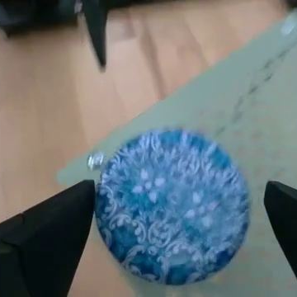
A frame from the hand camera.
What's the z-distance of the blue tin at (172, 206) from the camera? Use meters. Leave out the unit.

0.095

